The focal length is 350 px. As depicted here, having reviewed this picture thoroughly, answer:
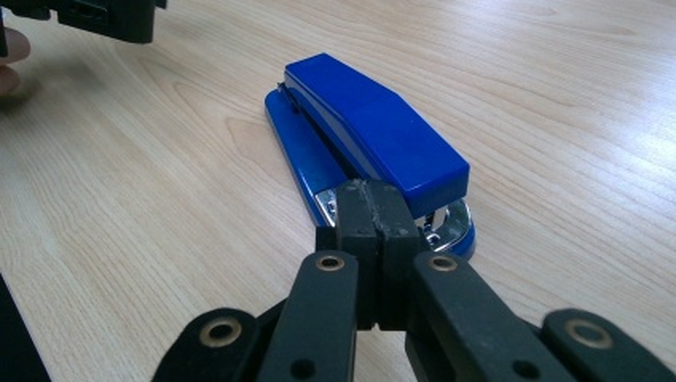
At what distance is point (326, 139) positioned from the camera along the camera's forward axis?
0.534ft

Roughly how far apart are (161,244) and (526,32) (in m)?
0.26

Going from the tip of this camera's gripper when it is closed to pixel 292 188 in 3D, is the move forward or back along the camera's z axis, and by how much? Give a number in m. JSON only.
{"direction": "forward", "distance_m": 0.058}

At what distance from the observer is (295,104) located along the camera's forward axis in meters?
0.18

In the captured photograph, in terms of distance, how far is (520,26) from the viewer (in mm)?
243

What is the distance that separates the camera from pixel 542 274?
136 millimetres

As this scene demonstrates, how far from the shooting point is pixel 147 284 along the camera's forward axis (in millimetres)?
146

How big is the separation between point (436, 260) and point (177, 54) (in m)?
0.25

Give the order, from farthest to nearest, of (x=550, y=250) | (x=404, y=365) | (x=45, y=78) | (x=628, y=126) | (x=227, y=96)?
(x=45, y=78)
(x=227, y=96)
(x=628, y=126)
(x=550, y=250)
(x=404, y=365)

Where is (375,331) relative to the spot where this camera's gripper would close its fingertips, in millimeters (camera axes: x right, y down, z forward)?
(5, 45, 14)

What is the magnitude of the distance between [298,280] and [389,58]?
201 millimetres

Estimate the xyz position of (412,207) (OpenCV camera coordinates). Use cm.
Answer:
(2.0, 0.5, 9.1)

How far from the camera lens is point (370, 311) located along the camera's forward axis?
8.0 cm

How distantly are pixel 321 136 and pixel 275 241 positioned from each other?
5.5 centimetres

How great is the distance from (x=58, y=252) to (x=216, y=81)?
0.13 m

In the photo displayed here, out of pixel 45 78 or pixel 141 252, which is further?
pixel 45 78

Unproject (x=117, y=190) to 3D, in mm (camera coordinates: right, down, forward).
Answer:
(-114, 0, 179)

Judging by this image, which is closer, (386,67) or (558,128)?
(558,128)

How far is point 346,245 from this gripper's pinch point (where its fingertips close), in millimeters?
35

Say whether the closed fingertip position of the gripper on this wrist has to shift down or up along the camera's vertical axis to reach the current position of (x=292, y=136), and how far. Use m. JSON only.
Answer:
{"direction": "up", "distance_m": 0.034}

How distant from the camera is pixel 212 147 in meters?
0.19

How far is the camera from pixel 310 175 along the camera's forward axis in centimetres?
15.9

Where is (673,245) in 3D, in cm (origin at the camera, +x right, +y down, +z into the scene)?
(13.5, 2.2, 13.8)

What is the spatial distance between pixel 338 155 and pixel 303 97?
0.04 m

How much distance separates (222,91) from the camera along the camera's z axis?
22.2 centimetres

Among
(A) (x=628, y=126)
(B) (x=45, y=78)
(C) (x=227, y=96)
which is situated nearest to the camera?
(A) (x=628, y=126)

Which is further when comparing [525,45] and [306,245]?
[525,45]
